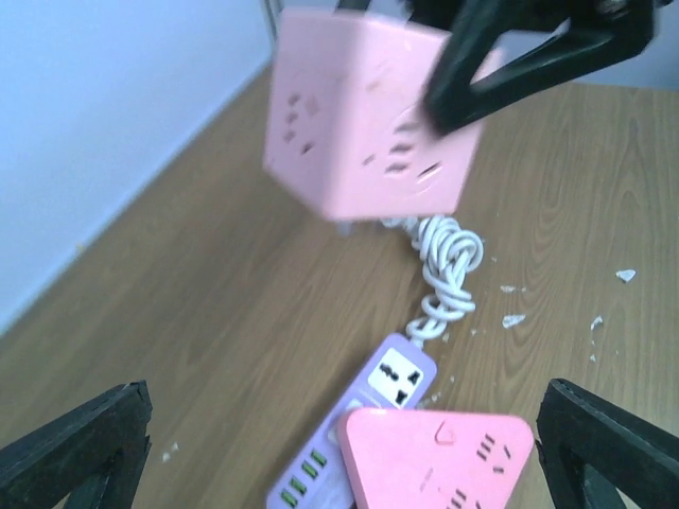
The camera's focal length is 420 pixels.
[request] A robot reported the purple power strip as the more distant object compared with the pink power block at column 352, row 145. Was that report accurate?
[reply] yes
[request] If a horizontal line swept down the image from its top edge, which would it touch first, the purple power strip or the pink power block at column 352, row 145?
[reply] the pink power block
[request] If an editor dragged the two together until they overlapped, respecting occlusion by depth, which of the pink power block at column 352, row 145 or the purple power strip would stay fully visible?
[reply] the pink power block
